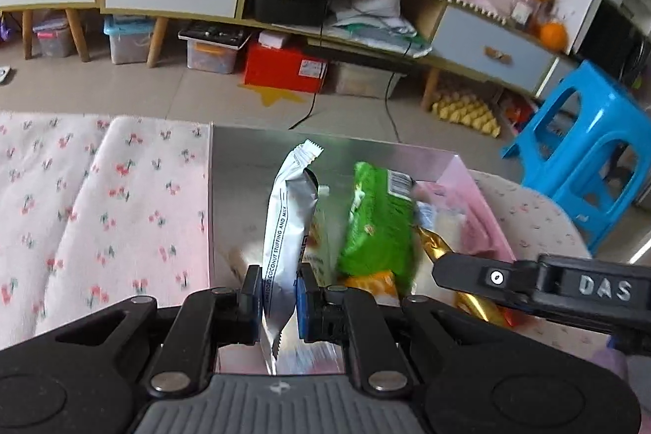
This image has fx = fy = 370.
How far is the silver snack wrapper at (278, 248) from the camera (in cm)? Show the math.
Real size ≈ 1.4 cm
Opposite edges: (263, 245), (302, 253)
Size in pixels = √((302 − 263)² + (253 − 245)²) = 40 px
Distance = focal length × real size / size in pixels = 370 × 1.4 / 40 = 12.9 cm
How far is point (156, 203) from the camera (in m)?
0.287
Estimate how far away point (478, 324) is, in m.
0.075
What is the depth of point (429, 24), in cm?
93.5
